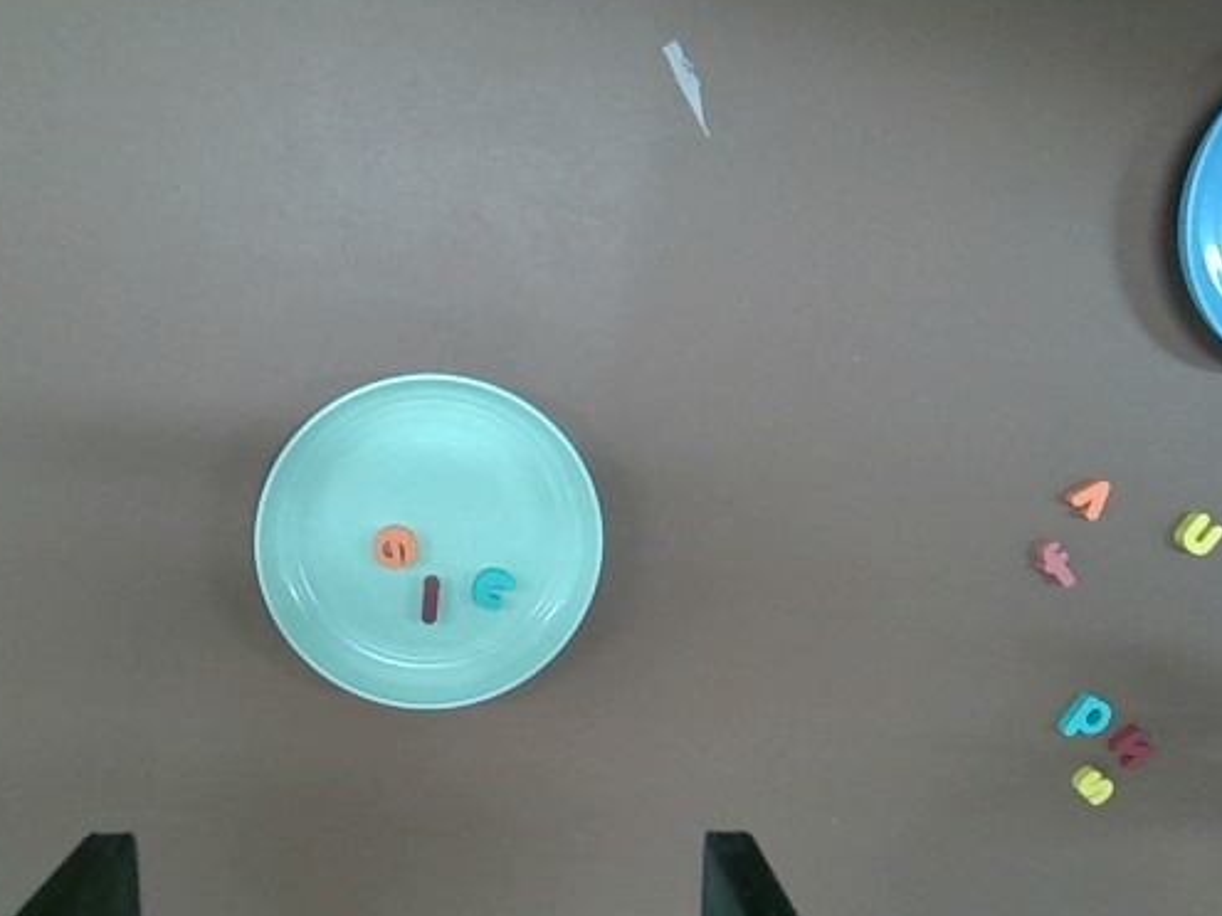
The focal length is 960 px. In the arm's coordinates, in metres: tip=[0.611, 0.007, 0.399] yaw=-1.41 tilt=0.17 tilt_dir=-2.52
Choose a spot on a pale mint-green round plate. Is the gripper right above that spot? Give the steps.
Pale mint-green round plate: pixel (453, 458)
Spot straight below the gripper: (413, 438)
Error right in the picture ≈ 0.022 m
Error up in the picture ≈ -0.013 m
Picture right, in the arm's axes = (cos(yaw), sin(yaw)) = (cos(-1.41), sin(-1.41)) = (0.160, -0.987)
Picture up, in the arm's axes = (-sin(yaw), cos(yaw)) = (0.987, 0.160)
Move = error right × picture right + error up × picture up = 0.022 × (0.160, -0.987) + (-0.013) × (0.987, 0.160) = (-0.009, -0.024) m
Goal = tip + move = (0.611, 0.007) + (-0.009, -0.024) = (0.602, -0.017) m
Length of the move = √((-0.009)² + (-0.024)²) = 0.026 m
Lined up (within 0.02 m)? 0.026 ≥ 0.02, so no
